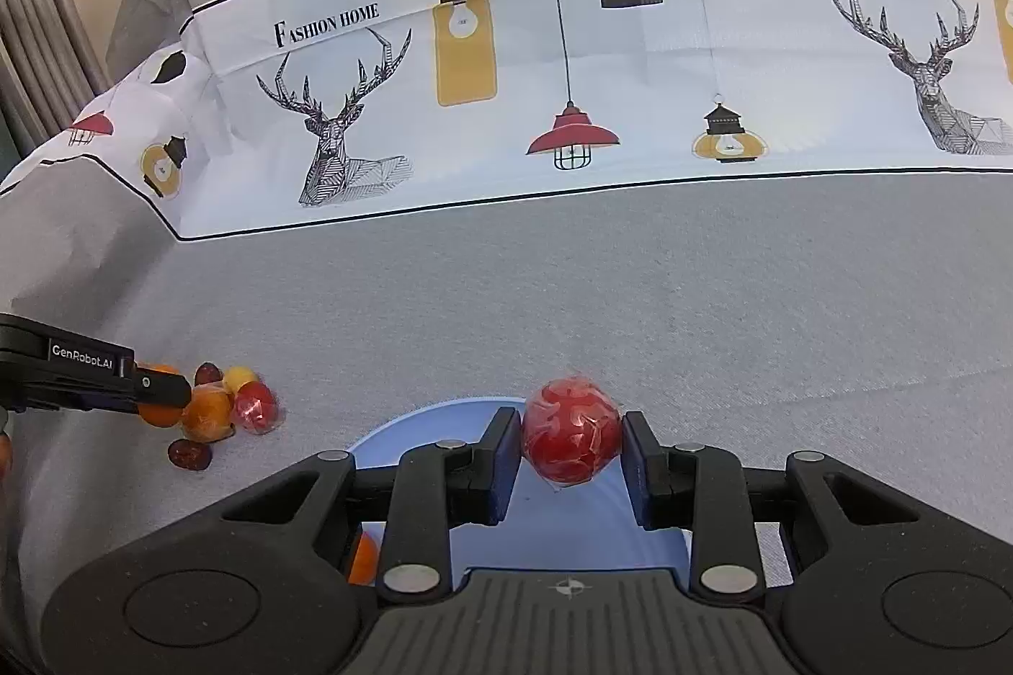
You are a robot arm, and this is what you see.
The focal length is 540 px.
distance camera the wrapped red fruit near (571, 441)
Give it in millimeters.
approx. 134 mm
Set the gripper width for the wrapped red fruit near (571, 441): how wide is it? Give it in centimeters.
approx. 2.8 cm
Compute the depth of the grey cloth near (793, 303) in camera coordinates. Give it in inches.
approx. 12.6 in
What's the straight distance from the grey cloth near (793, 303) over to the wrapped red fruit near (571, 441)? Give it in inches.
approx. 9.2 in
